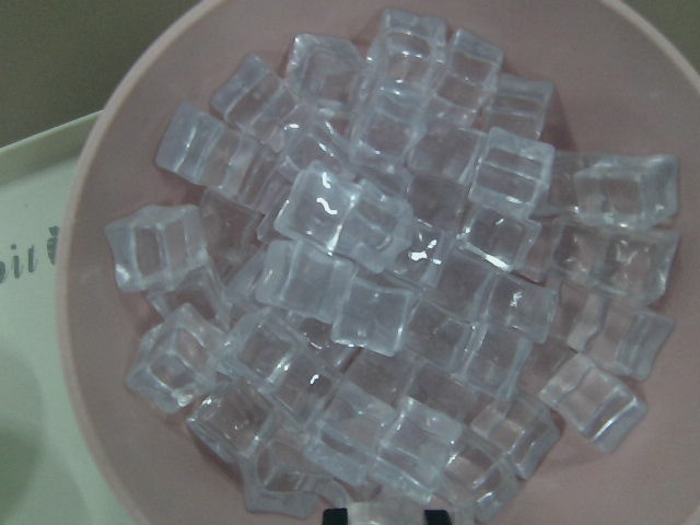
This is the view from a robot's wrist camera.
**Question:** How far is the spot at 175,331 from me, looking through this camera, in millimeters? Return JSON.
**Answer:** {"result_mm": 165}

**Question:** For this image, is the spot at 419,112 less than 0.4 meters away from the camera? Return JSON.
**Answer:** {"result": true}

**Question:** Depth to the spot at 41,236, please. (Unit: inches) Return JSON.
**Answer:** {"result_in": 9.1}

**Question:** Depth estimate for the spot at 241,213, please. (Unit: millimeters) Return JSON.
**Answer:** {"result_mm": 180}

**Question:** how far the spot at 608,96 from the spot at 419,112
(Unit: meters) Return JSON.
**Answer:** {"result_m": 0.064}

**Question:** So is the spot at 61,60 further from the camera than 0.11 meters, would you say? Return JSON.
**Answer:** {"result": true}

